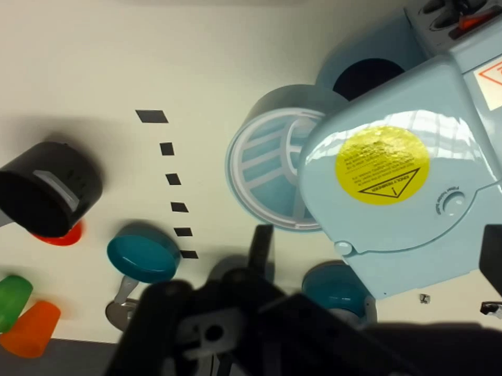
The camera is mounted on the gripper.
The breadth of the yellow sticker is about six centimetres.
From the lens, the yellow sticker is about twenty-seven centimetres away.
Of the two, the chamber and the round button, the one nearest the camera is the round button.
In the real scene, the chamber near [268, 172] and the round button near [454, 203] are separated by fifteen centimetres, point to point.
